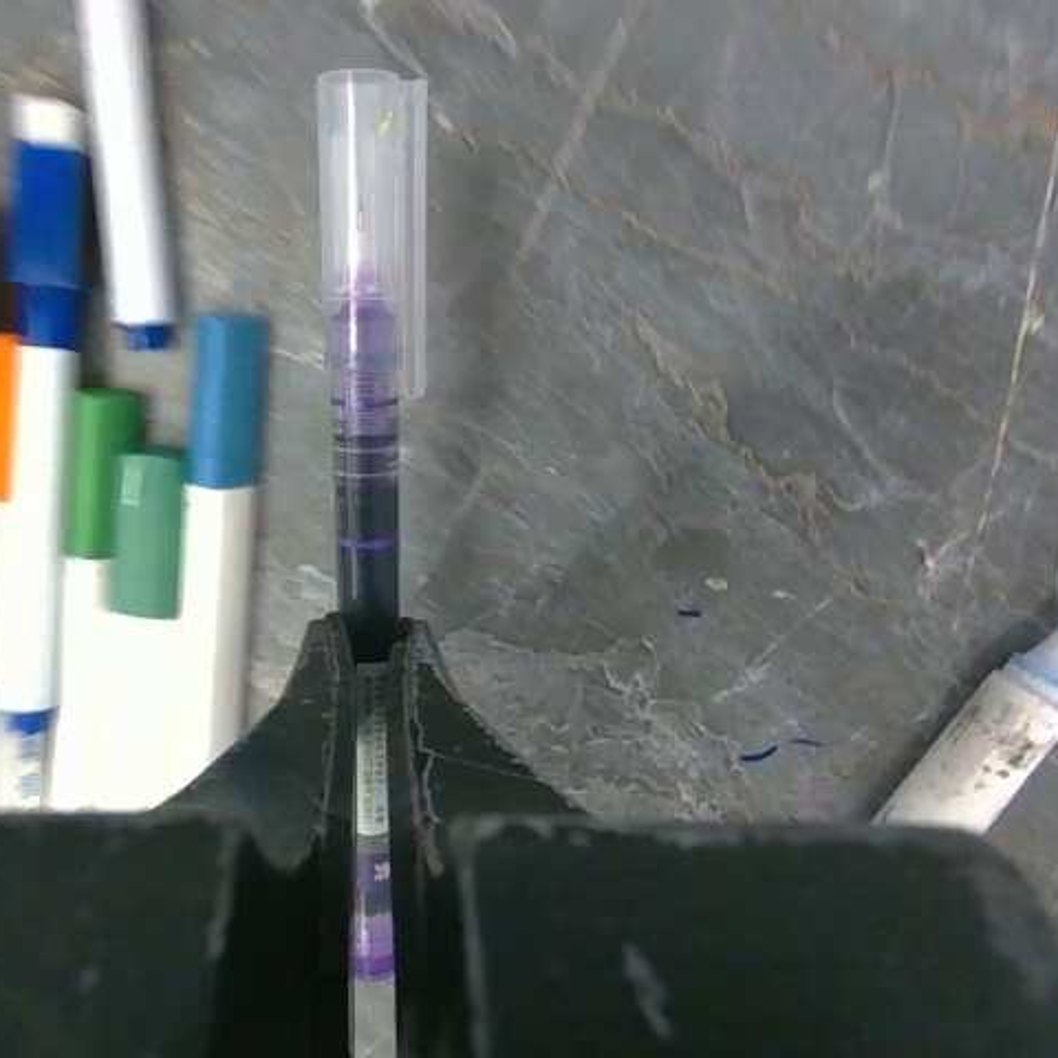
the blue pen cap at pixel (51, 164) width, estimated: 1.2 cm
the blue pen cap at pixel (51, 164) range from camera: 15.8 cm
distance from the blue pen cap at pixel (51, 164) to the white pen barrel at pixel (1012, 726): 18.9 cm
